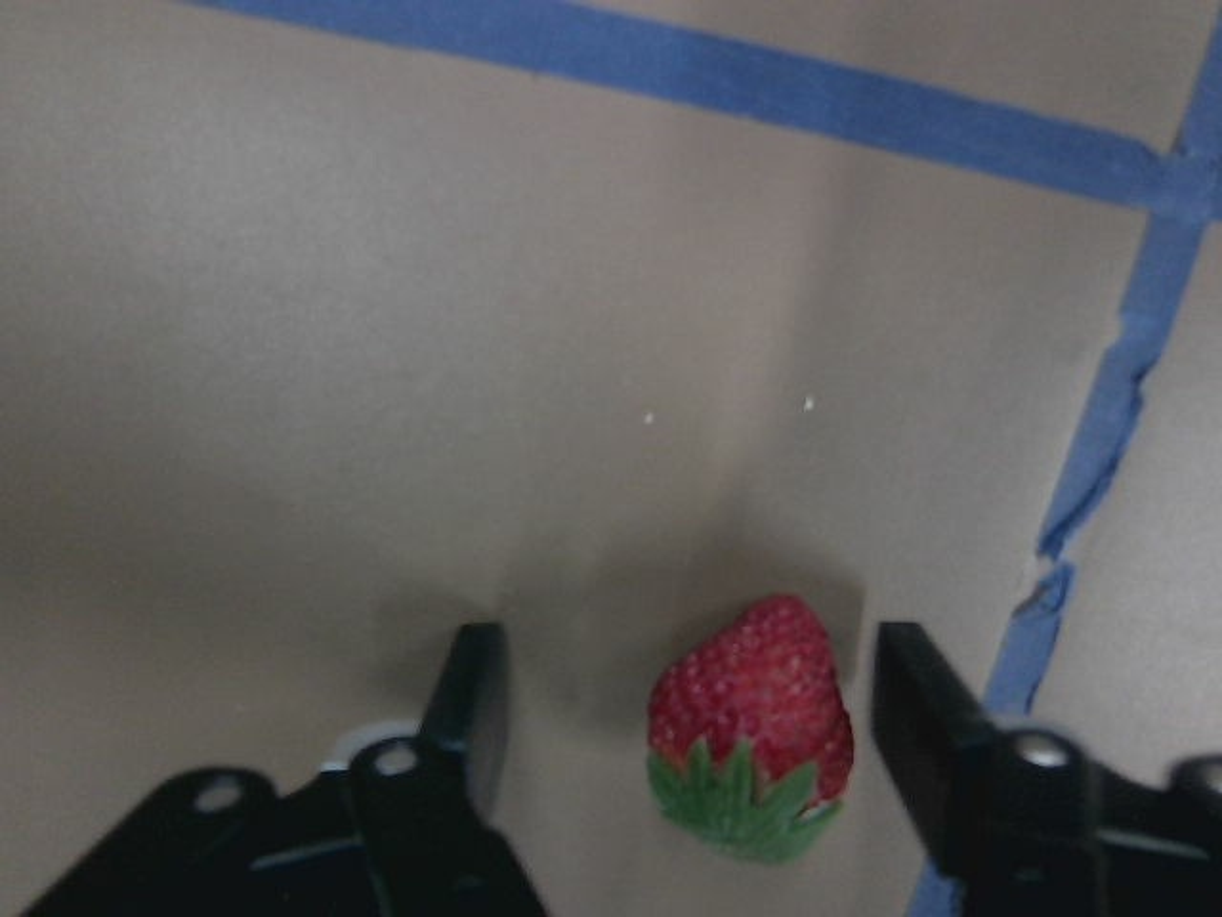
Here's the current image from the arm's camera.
Before I do anything, I need to know how wide the strawberry is. 32 mm.
What's the range from the camera to the strawberry? 138 mm.
